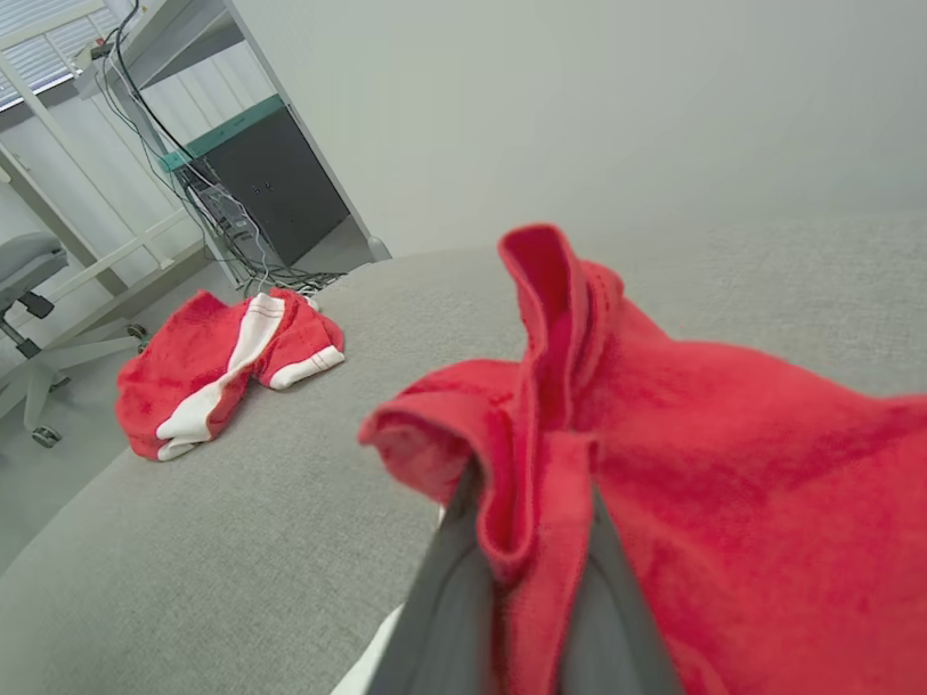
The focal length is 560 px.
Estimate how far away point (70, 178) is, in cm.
240.8
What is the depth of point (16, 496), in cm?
163.3
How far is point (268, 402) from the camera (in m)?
0.406
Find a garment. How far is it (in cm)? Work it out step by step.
Location: (263, 340)
Edges: (118, 417), (310, 302)
Size in the image = sqrt((310 - 118)^2 + (417 - 302)^2) = 224 px
True size ≈ 16.8 cm
Depth = focal length * true size / size in the image = 560 * 16.8 / 224 = 42.0 cm
